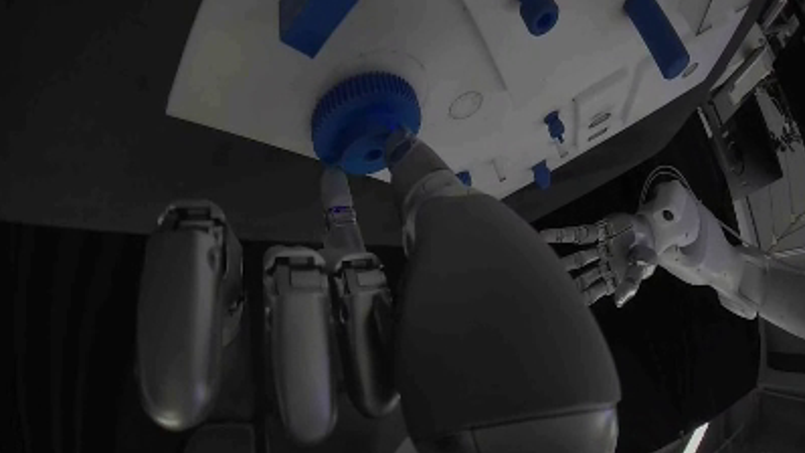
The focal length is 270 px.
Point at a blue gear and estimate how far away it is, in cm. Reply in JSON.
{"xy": [354, 120], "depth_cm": 12.6}
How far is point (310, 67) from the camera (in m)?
0.109
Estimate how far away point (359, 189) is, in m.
0.234
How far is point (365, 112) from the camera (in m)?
0.124
